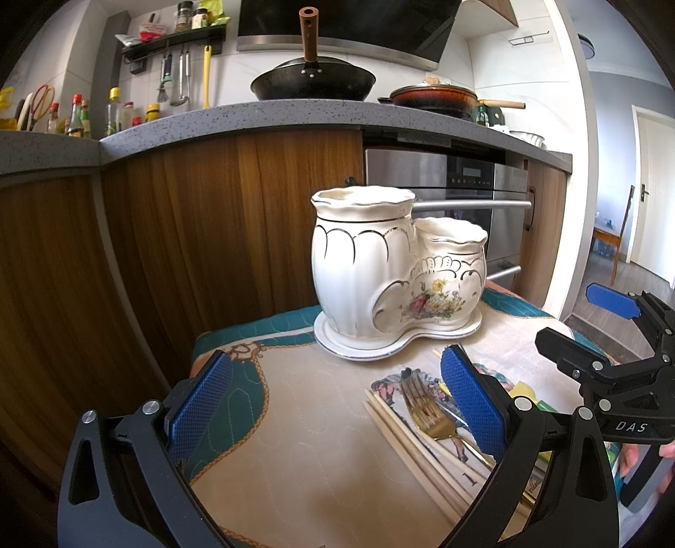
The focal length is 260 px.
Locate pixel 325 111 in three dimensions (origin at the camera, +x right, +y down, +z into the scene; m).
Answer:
(-0.020, -0.261, 0.346)

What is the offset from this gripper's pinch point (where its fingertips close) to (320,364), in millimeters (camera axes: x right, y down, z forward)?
(-16, 47, 108)

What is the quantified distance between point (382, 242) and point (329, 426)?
14.4 centimetres

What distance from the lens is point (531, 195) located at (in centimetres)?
65.6

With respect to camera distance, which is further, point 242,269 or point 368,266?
point 242,269

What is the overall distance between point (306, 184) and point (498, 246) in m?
0.589

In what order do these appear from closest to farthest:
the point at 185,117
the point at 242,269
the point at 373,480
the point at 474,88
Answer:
1. the point at 373,480
2. the point at 185,117
3. the point at 242,269
4. the point at 474,88

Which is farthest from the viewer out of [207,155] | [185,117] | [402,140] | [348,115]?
[402,140]

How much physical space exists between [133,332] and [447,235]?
1.731ft

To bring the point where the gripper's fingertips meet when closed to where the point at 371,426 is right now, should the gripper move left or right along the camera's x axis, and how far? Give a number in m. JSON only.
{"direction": "right", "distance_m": 0.026}

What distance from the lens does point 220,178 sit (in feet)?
1.164

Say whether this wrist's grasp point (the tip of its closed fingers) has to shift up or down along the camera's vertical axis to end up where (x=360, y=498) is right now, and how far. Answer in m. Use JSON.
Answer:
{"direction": "down", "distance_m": 0.104}

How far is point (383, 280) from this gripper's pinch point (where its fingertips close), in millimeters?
76

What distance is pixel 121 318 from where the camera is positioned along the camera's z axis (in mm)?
328

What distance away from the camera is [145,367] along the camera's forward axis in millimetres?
376

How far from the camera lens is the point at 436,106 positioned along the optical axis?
65.9 centimetres

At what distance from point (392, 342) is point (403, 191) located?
13.6cm

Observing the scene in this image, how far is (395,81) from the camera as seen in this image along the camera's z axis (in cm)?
89.5

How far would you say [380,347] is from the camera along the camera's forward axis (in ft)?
0.760

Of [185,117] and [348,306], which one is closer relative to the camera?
[348,306]

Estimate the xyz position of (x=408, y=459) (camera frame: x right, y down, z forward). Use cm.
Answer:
(4.9, 12.6, 14.4)

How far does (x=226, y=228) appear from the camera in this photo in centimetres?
39.0

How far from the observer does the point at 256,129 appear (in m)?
0.332

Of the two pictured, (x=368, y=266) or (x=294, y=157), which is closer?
(x=368, y=266)

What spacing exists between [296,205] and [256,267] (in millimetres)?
127

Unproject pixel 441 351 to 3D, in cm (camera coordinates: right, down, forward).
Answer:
(10.5, 7.5, 24.3)

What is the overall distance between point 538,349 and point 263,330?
0.863ft
